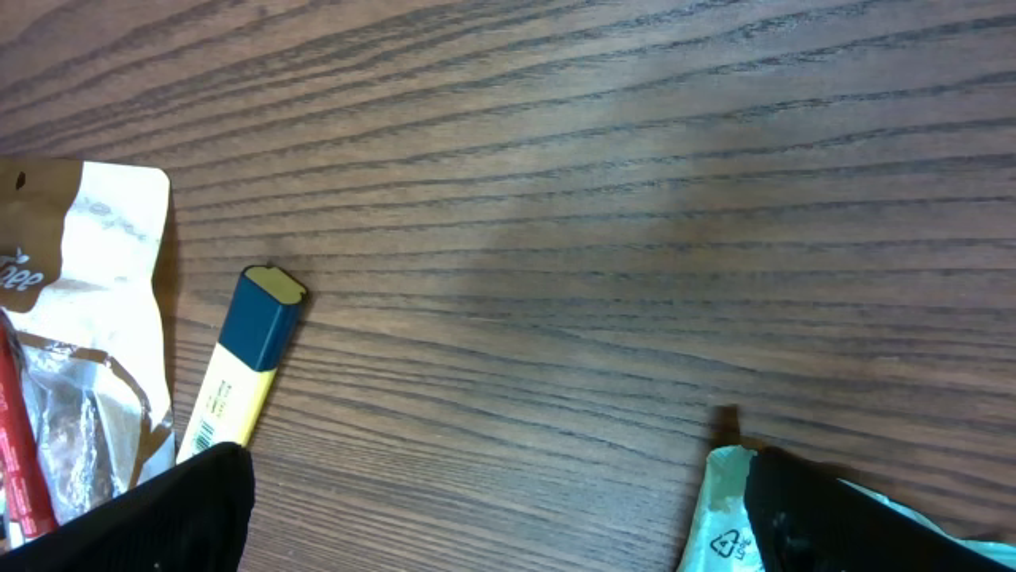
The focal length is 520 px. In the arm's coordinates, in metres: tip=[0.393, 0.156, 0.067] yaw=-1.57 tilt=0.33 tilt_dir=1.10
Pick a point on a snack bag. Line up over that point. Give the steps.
Snack bag: pixel (83, 208)
Spot straight below the gripper: (574, 332)
Error right in the picture ≈ -0.200 m
Error up in the picture ≈ 0.031 m
Picture right, in the arm's axes = (cos(yaw), sin(yaw)) = (cos(-1.57), sin(-1.57)) = (0.001, -1.000)
Picture up, in the arm's axes = (-sin(yaw), cos(yaw)) = (1.000, 0.001)
Move = error right × picture right + error up × picture up = -0.200 × (0.001, -1.000) + 0.031 × (1.000, 0.001) = (0.031, 0.200) m
Goal = tip + move = (0.393, 0.156) + (0.031, 0.200) = (0.424, 0.356) m
Distance to move = √(0.031² + 0.200²) = 0.202 m
Lined up to begin with (within 0.02 m)? 0.202 ≥ 0.02, so no
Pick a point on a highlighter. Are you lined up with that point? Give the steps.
Highlighter: pixel (270, 294)
Spot straight below the gripper: (574, 332)
Error right in the picture ≈ -0.106 m
Error up in the picture ≈ 0.006 m
Picture right, in the arm's axes = (cos(yaw), sin(yaw)) = (cos(-1.57), sin(-1.57)) = (0.001, -1.000)
Picture up, in the arm's axes = (-sin(yaw), cos(yaw)) = (1.000, 0.001)
Move = error right × picture right + error up × picture up = -0.106 × (0.001, -1.000) + 0.006 × (1.000, 0.001) = (0.006, 0.106) m
Goal = tip + move = (0.393, 0.156) + (0.006, 0.106) = (0.399, 0.262) m
Distance to move = √(0.006² + 0.106²) = 0.106 m
Lined up (within 0.02 m)? 0.106 ≥ 0.02, so no
